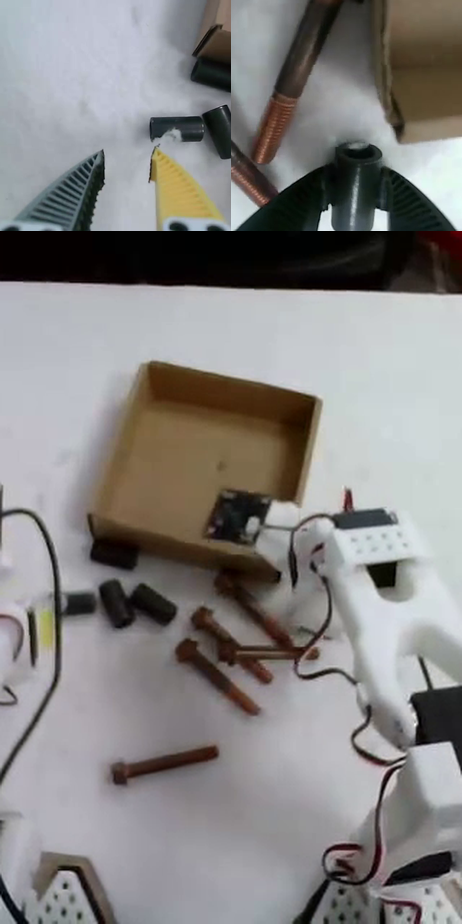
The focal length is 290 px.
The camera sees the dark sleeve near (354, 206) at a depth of 11.3 cm.
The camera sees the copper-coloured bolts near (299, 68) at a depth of 10.0 cm.
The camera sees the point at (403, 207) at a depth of 9.6 cm.
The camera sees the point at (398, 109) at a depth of 7.9 cm.
